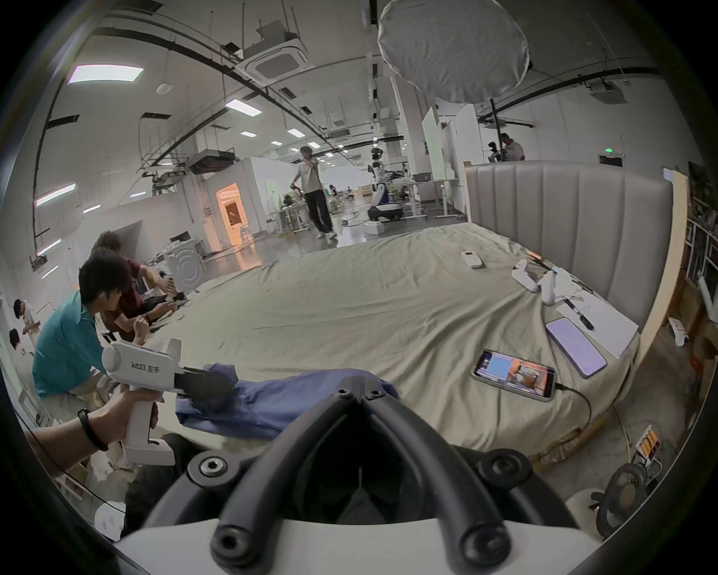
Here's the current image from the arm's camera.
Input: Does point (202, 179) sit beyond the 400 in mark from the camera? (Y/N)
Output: N.
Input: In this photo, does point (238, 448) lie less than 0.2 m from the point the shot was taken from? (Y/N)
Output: N.
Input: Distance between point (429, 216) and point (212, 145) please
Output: 7348 mm
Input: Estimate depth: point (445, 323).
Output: The camera is 450 mm from point (445, 323).
